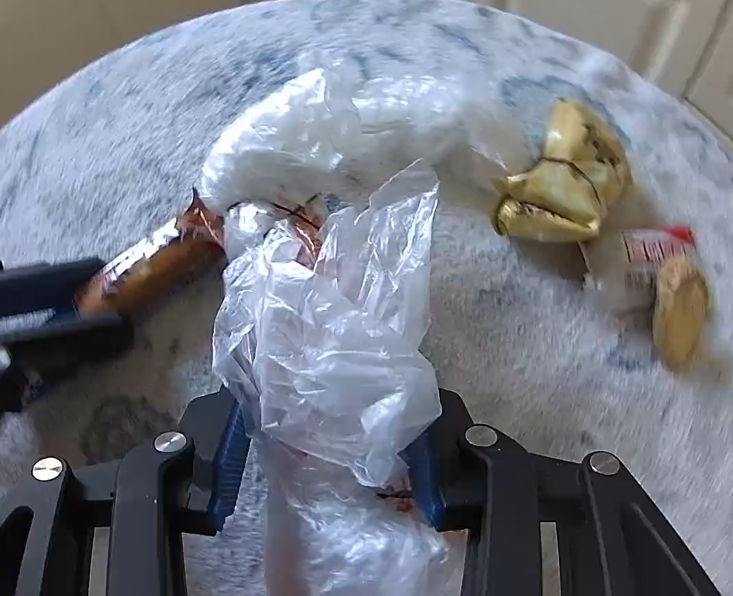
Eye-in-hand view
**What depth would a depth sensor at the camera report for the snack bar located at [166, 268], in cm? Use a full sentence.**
In camera coordinates, the snack bar located at [166, 268] has a depth of 13.3 centimeters.

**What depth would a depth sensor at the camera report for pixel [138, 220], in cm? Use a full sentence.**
In camera coordinates, pixel [138, 220] has a depth of 15.5 centimeters.

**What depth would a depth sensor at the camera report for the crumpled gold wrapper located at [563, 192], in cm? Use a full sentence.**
In camera coordinates, the crumpled gold wrapper located at [563, 192] has a depth of 12.7 centimeters.

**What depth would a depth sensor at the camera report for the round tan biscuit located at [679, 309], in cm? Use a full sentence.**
In camera coordinates, the round tan biscuit located at [679, 309] has a depth of 11.8 centimeters.

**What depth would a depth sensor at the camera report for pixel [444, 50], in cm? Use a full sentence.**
In camera coordinates, pixel [444, 50] has a depth of 19.4 centimeters.

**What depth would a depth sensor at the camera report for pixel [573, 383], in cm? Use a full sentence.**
In camera coordinates, pixel [573, 383] has a depth of 12.6 centimeters.

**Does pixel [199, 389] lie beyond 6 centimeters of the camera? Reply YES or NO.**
YES.

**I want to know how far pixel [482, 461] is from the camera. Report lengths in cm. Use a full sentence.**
The range from the camera to pixel [482, 461] is 7.6 centimeters.

